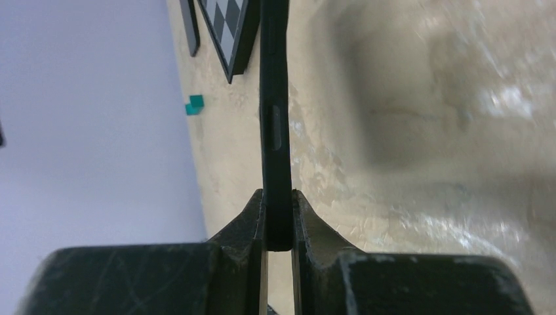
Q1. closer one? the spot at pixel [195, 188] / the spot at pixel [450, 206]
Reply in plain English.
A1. The spot at pixel [450, 206] is closest.

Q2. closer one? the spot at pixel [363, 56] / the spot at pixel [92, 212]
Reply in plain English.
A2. The spot at pixel [363, 56] is closest.

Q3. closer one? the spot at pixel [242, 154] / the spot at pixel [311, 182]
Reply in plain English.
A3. The spot at pixel [311, 182] is closest.

